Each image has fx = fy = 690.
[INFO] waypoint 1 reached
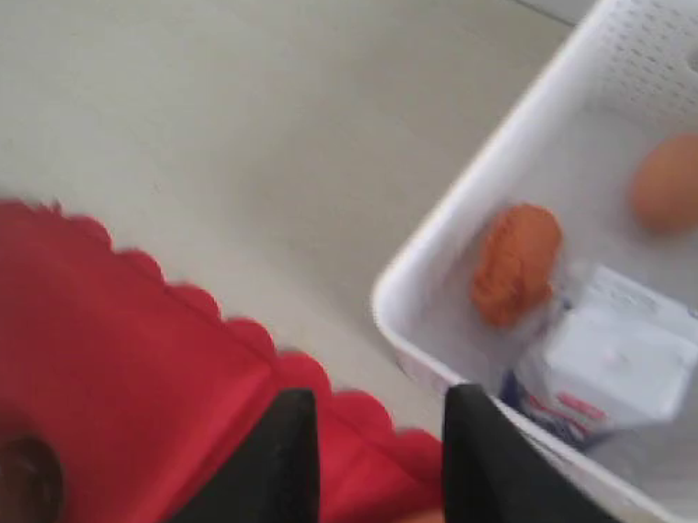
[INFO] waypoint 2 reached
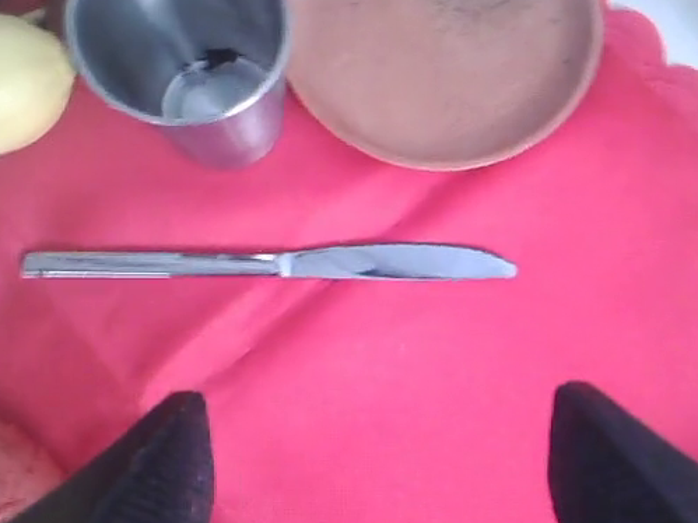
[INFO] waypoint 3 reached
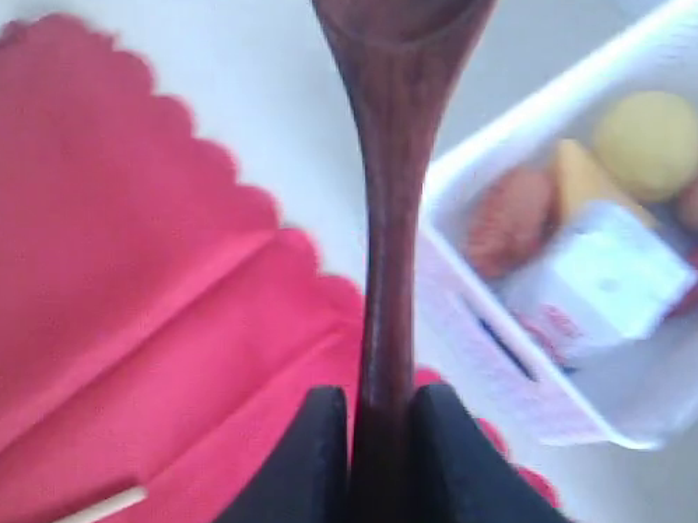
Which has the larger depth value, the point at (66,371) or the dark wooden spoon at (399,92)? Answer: the point at (66,371)
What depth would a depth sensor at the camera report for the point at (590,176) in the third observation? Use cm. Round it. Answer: 36 cm
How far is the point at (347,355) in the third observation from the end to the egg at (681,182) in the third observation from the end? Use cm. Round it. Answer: 19 cm
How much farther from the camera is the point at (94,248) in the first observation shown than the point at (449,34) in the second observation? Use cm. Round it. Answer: 6 cm
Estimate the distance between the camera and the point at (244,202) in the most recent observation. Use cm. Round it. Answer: 38 cm
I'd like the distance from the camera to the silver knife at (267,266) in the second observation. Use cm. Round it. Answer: 31 cm
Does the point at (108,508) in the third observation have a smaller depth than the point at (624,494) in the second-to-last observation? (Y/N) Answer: N
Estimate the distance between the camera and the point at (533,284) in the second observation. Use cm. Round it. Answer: 31 cm
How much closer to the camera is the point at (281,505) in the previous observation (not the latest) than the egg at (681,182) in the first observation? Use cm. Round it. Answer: 5 cm
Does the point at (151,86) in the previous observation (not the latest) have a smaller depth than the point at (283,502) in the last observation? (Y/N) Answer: N
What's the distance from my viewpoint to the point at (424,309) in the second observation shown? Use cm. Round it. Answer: 30 cm
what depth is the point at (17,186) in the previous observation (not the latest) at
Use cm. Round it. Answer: 32 cm
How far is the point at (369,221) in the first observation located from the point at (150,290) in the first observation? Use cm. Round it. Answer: 12 cm
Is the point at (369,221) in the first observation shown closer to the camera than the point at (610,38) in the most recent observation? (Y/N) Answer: Y
